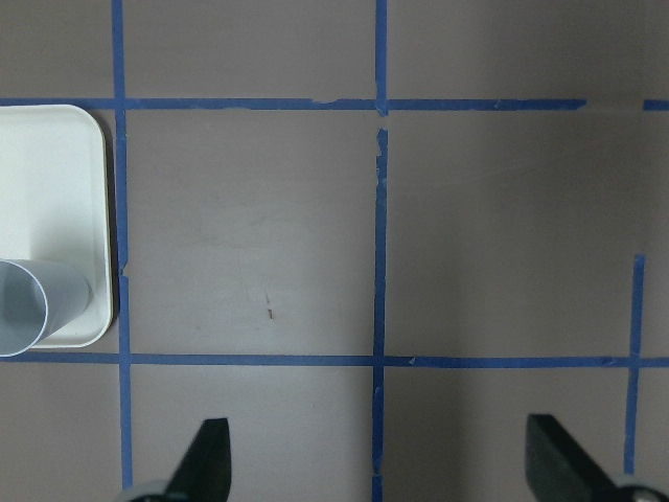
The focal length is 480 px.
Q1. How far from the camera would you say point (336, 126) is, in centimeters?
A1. Approximately 44.4cm.

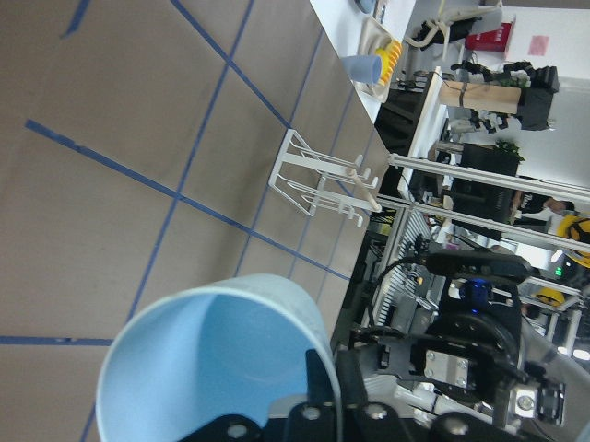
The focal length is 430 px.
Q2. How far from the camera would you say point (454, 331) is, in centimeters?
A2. Approximately 37.2cm.

